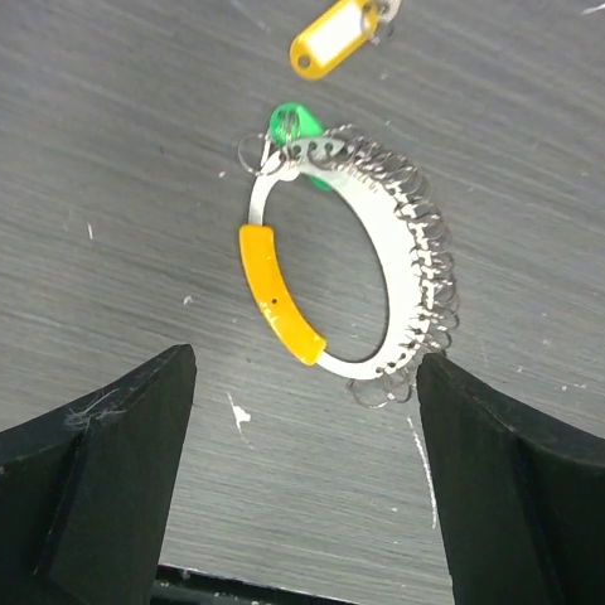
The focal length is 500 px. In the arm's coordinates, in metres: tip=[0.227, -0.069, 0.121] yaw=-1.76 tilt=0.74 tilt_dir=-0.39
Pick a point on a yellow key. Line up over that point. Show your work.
Yellow key: pixel (345, 25)
Spot straight below the gripper: (269, 303)
Gap right in the image ~ 0.037 m
Gap up in the image ~ 0.135 m
Image right, in the arm's axes = (cos(yaw), sin(yaw)) = (cos(-1.76), sin(-1.76)) = (-0.188, -0.982)
Image up, in the arm's axes = (-sin(yaw), cos(yaw)) = (0.982, -0.188)
Move = gap right * image right + gap up * image up = 0.037 * (-0.188, -0.982) + 0.135 * (0.982, -0.188) = (0.126, -0.062) m
New position = tip + move = (0.227, -0.069) + (0.126, -0.062) = (0.353, -0.131) m
Length of the move = sqrt(0.126**2 + (-0.062)**2) = 0.140 m
Already lined up (within 0.02 m)? 0.140 >= 0.02, so no
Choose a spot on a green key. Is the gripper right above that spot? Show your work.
Green key: pixel (293, 122)
Spot straight below the gripper: (269, 303)
Gap right in the image ~ 0.012 m
Gap up in the image ~ 0.090 m
Image right, in the arm's axes = (cos(yaw), sin(yaw)) = (cos(-1.76), sin(-1.76)) = (-0.188, -0.982)
Image up, in the arm's axes = (-sin(yaw), cos(yaw)) = (0.982, -0.188)
Move = gap right * image right + gap up * image up = 0.012 * (-0.188, -0.982) + 0.090 * (0.982, -0.188) = (0.086, -0.029) m
New position = tip + move = (0.227, -0.069) + (0.086, -0.029) = (0.313, -0.098) m
Length of the move = sqrt(0.086**2 + (-0.029)**2) = 0.091 m
Lined up (within 0.02 m)? 0.091 >= 0.02, so no
